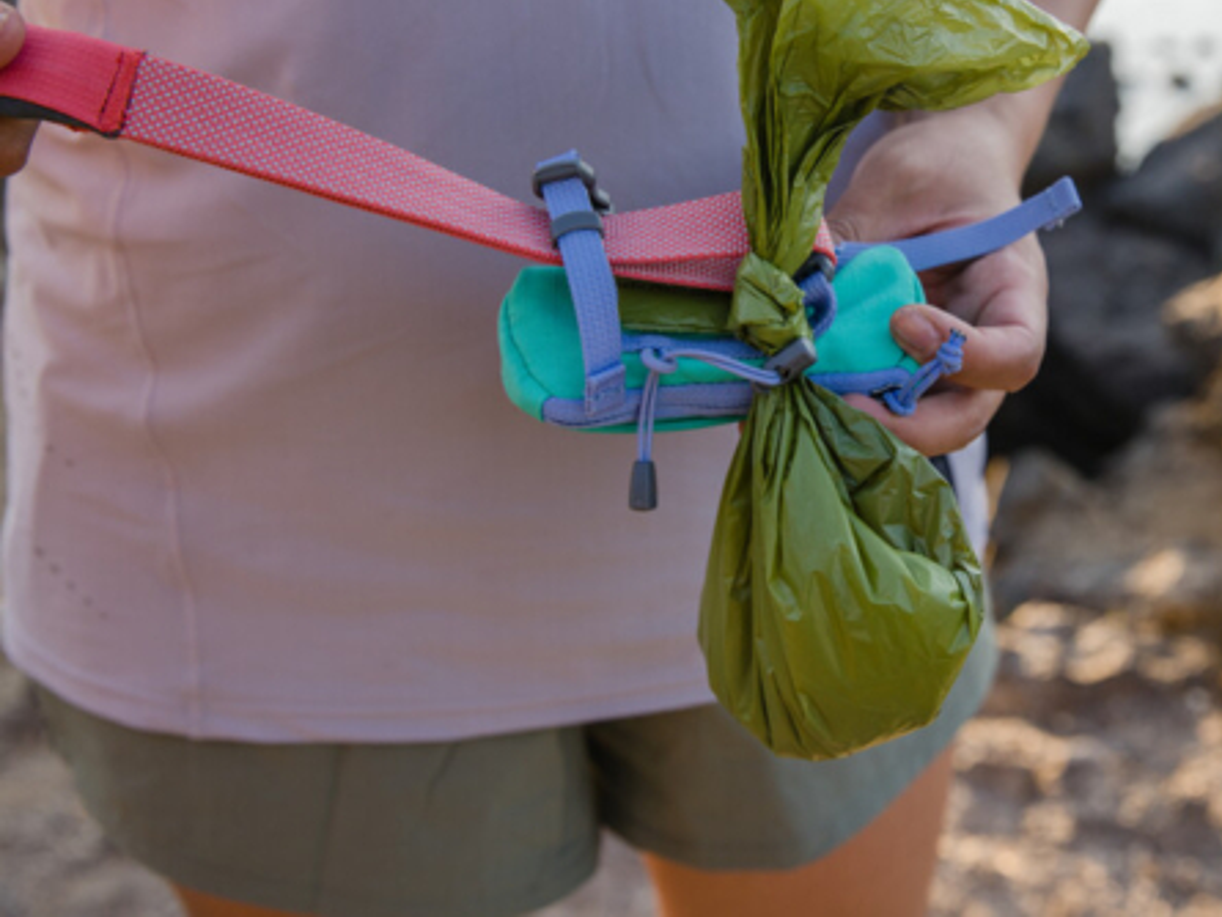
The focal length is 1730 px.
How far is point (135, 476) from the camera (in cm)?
67.1
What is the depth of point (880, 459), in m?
0.596
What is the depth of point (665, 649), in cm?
69.4
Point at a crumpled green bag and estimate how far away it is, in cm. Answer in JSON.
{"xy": [814, 462], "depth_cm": 58.3}
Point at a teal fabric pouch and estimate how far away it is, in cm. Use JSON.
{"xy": [712, 361], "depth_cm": 58.3}
